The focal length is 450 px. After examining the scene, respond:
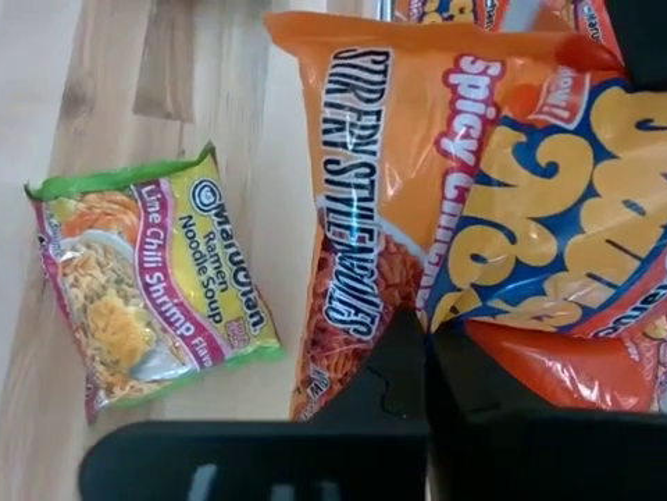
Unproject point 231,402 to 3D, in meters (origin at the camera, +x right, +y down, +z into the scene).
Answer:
(-0.064, 0.096, 0.290)

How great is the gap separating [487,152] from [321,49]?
0.141 feet

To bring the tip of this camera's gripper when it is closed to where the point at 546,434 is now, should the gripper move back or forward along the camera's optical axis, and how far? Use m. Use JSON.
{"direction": "back", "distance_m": 0.068}

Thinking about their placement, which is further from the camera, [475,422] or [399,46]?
[399,46]

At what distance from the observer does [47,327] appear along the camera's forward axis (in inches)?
10.99

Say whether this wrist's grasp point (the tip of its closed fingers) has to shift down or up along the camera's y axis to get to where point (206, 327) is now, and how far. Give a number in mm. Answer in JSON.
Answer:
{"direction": "down", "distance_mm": 25}

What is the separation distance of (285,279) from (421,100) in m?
0.23

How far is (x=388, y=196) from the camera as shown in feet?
0.32

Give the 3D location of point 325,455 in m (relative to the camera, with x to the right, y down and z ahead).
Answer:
(-0.001, 0.016, 0.035)

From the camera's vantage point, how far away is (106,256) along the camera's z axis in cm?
25.8

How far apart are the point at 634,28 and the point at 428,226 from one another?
59 mm

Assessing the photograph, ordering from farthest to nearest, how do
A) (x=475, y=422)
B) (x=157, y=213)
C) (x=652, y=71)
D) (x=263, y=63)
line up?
(x=263, y=63)
(x=157, y=213)
(x=652, y=71)
(x=475, y=422)

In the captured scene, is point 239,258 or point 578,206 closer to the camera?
point 578,206

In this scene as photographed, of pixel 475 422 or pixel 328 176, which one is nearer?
pixel 475 422

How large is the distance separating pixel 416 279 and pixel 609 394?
56 mm

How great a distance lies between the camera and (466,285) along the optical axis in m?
0.10

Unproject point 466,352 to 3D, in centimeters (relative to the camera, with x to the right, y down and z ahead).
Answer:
(2.4, 1.8, 7.8)

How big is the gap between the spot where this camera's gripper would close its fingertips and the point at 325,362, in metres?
0.02

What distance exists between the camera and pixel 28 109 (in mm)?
308

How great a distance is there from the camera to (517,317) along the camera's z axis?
100 mm

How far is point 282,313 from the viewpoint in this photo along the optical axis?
0.31 metres

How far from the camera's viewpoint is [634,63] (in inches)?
3.52

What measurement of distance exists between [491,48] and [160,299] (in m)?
0.22

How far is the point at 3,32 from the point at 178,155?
0.14 meters

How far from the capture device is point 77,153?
30.8 cm

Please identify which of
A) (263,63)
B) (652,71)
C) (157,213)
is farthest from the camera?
(263,63)

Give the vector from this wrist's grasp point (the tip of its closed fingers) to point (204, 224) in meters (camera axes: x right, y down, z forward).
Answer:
(-0.096, -0.035, 0.170)
